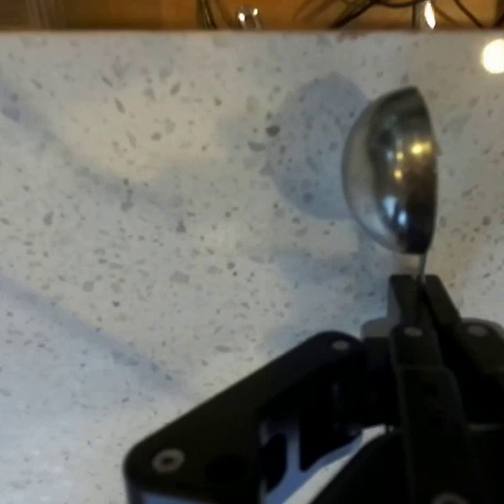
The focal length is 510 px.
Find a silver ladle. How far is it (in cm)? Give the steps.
Position in the image: (393, 175)
Edges: (389, 93), (389, 249)
Size in pixels = 249 − 93 = 156 px
True size ≈ 4.2 cm
Distance = focal length × true size ÷ size in pixels = 510 × 4.2 ÷ 156 = 13.7 cm
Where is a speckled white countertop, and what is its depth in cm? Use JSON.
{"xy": [77, 280], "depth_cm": 15.1}
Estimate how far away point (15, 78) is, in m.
0.128
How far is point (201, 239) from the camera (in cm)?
15.3
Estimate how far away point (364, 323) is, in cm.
17.4
